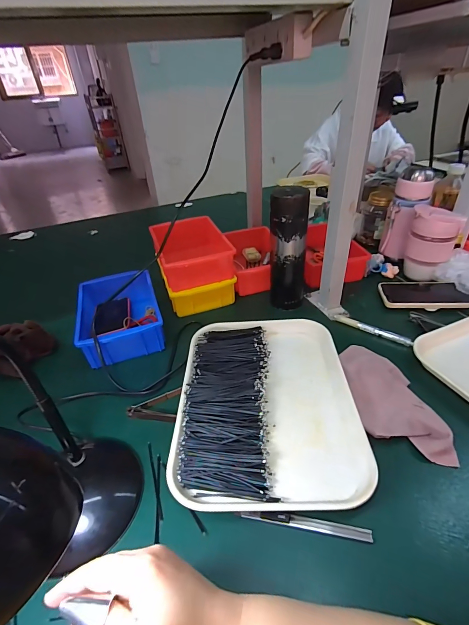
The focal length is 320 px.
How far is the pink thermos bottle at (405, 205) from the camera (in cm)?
68.1
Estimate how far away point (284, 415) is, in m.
0.430
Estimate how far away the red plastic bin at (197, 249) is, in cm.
64.6
